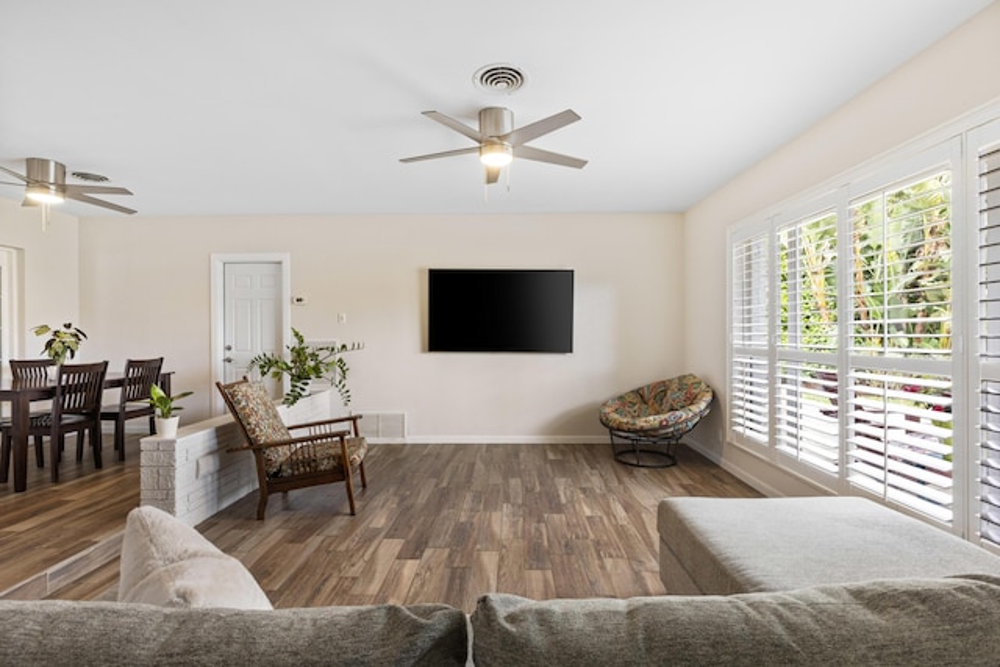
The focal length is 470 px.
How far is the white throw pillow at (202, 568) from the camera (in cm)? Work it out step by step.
Opposite edges: (117, 594), (273, 607)
Real span ~ 27.2 cm
Span in pixels = sqrt((273 - 117)**2 + (607 - 594)**2) = 157 px
Depth = focal length * real span / span in pixels = 470 * 27.2 / 157 = 81.4 cm
